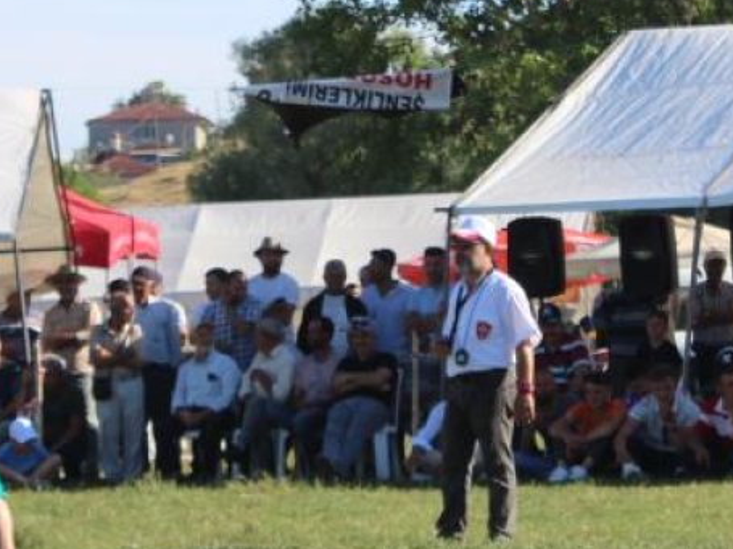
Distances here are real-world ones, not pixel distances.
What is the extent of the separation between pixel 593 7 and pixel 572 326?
775 inches

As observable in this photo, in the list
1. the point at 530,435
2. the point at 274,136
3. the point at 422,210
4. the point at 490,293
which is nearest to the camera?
the point at 490,293

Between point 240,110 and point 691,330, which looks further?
point 240,110

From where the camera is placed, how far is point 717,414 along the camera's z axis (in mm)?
19399

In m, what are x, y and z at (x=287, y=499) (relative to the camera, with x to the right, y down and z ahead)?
(-0.52, 1.48, 17.89)

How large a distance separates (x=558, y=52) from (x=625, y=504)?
2380cm

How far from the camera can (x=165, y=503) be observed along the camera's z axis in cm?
1814

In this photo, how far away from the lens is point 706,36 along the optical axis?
22677 millimetres

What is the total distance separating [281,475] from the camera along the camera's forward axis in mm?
20935

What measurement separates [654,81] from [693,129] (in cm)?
123

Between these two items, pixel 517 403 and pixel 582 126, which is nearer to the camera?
pixel 517 403

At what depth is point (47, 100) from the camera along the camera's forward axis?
76.4 feet

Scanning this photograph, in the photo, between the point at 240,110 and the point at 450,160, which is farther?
the point at 240,110

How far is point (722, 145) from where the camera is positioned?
67.3ft

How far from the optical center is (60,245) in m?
25.0

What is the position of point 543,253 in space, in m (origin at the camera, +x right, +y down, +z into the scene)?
(1.37, -0.16, 21.10)

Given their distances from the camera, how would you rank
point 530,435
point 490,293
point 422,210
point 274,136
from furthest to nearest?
point 274,136 → point 422,210 → point 530,435 → point 490,293

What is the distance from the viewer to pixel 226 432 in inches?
839

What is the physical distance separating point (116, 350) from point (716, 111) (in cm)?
505

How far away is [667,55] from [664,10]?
19441 mm

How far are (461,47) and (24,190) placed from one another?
19.1 metres

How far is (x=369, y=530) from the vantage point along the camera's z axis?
15017 mm

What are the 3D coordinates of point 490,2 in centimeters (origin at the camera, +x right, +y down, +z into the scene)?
(186, -409, 4088)
